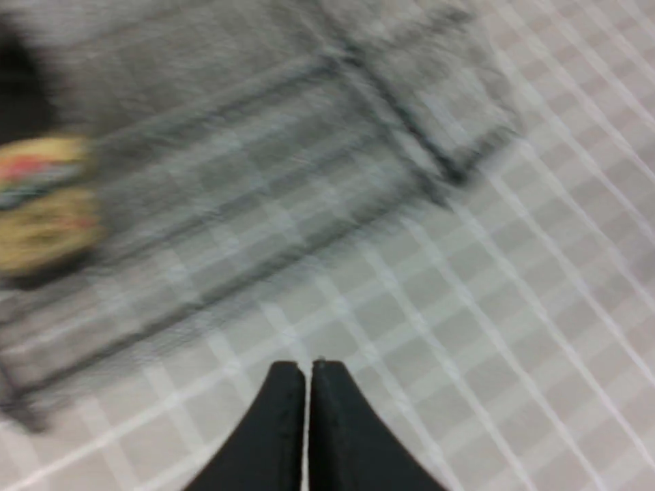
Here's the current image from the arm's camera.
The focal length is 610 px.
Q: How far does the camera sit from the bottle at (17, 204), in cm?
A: Around 31.6cm.
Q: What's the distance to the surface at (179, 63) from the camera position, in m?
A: It's roughly 0.486m from the lens.
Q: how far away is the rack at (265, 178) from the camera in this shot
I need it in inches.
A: Somewhere near 18.1in.
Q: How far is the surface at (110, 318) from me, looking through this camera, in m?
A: Depth: 0.393m.
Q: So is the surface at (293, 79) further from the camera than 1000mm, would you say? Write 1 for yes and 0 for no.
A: 0
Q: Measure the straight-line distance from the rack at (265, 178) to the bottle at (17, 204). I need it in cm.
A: Around 18.6cm.
